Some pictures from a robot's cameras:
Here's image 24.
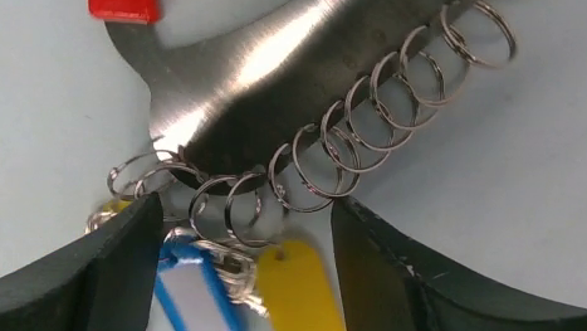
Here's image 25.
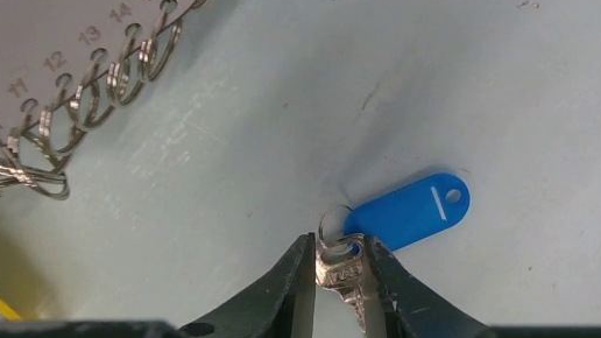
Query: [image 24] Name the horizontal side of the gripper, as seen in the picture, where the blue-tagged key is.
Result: Left.
